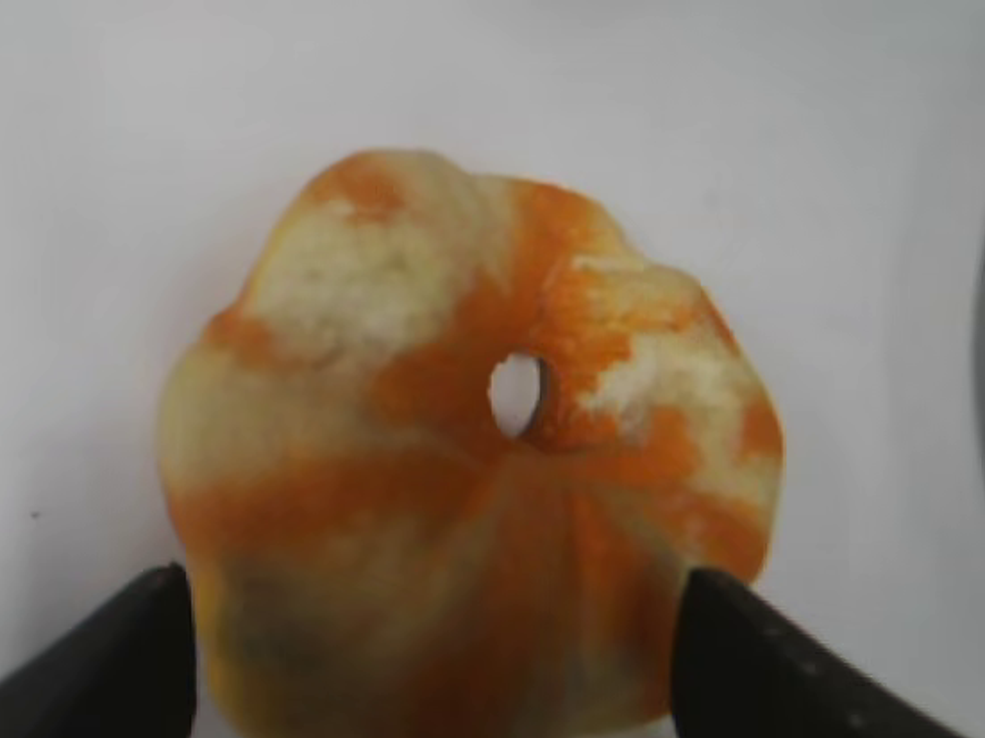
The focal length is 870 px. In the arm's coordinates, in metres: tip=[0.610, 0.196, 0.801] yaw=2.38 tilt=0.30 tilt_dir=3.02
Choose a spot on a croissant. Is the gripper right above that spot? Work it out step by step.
Croissant: pixel (469, 483)
Going straight down, the gripper lands at: (436, 641)
Error right in the image ≈ 0.003 m
Error up in the image ≈ 0.023 m
Image right, in the arm's axes = (cos(yaw), sin(yaw)) = (cos(2.38), sin(2.38)) = (-0.724, 0.690)
Image up, in the arm's axes = (-sin(yaw), cos(yaw)) = (-0.690, -0.724)
Move = error right × image right + error up × image up = 0.003 × (-0.724, 0.690) + 0.023 × (-0.690, -0.724) = (-0.018, -0.015) m
New position = tip + move = (0.610, 0.196) + (-0.018, -0.015) = (0.592, 0.181) m
Length of the move = √((-0.018)² + (-0.015)²) = 0.023 m
Lined up (within 0.02 m)? 0.023 ≥ 0.02, so no
